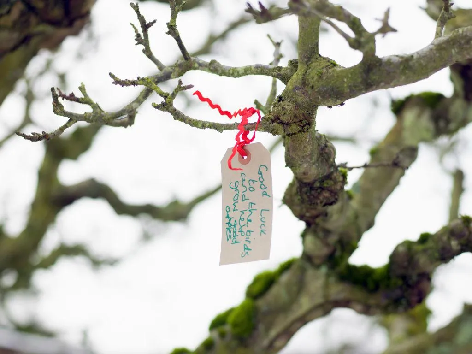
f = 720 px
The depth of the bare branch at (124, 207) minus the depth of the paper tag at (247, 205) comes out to 56.9 centimeters.
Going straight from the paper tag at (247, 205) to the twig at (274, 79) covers 14.5 centimeters.
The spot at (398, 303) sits 77.2 centimeters from the camera.
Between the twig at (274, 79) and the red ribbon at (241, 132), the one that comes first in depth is the red ribbon.
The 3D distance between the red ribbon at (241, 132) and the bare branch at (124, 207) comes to 62.3 centimeters.
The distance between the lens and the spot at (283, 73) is 60.5 centimeters.
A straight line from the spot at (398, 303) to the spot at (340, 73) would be 32.2 centimeters long.
